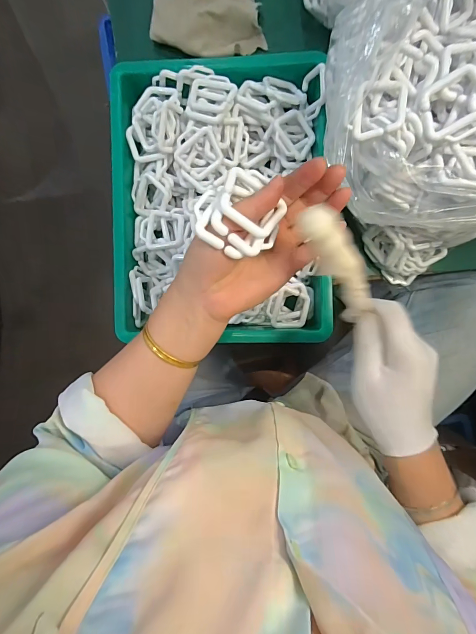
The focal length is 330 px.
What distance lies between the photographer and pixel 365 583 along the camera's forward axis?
197 mm

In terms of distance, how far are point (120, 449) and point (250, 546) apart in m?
0.149

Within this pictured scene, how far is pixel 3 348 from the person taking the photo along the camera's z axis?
1.323 m

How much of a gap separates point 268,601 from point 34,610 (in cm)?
11.1

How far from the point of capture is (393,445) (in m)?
0.278

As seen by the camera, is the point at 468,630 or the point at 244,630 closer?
the point at 244,630

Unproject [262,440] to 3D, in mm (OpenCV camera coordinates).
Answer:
(19, 98, 262)

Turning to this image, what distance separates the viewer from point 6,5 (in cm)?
142.7

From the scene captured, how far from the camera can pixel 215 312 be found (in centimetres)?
27.7

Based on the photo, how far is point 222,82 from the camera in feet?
1.292

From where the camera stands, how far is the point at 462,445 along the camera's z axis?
3.208 feet

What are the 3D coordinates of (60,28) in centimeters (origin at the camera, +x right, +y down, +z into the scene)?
(-74.6, -121.8, 139.3)

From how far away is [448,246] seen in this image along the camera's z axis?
1.382 feet

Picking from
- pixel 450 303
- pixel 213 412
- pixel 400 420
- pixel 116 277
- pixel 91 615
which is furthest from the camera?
pixel 450 303

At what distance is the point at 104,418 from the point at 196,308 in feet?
0.415

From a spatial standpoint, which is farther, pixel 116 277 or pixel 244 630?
pixel 116 277

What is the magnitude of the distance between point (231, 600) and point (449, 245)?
44.0 centimetres

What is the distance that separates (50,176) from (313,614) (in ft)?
5.197

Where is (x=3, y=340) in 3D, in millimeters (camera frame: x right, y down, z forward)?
(-937, 96, 1324)

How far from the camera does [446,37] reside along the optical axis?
12.13 inches

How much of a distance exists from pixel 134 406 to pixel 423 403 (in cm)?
24.9

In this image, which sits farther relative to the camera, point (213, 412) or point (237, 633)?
point (213, 412)

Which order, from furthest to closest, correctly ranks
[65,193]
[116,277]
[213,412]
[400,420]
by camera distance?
[65,193]
[116,277]
[213,412]
[400,420]
